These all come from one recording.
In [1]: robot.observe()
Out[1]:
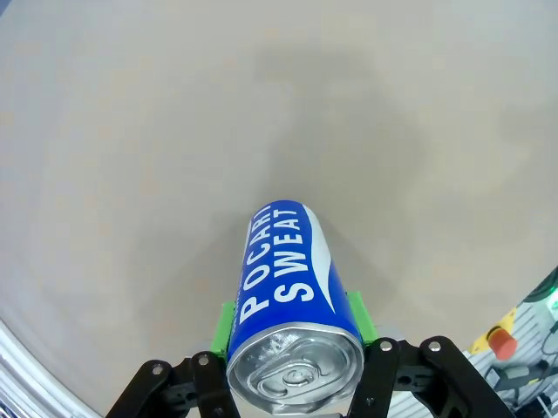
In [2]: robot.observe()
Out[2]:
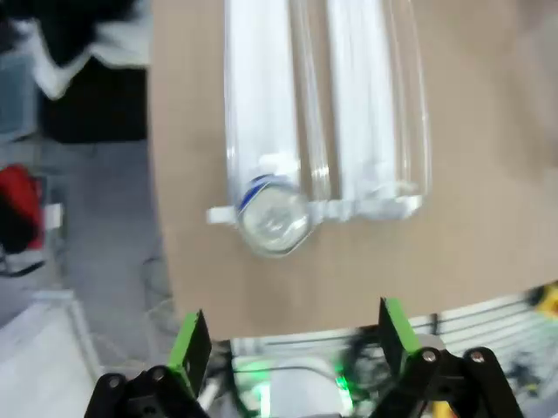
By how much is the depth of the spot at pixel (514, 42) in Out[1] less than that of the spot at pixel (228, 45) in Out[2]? 130 mm.
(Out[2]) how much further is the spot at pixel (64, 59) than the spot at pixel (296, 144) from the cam ~318 mm.
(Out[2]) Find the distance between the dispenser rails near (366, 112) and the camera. ~339 mm.
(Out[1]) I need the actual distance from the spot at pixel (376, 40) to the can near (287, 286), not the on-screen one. ~186 mm.
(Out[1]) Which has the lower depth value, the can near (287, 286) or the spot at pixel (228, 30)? The can near (287, 286).
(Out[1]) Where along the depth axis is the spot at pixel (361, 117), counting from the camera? ~215 mm.
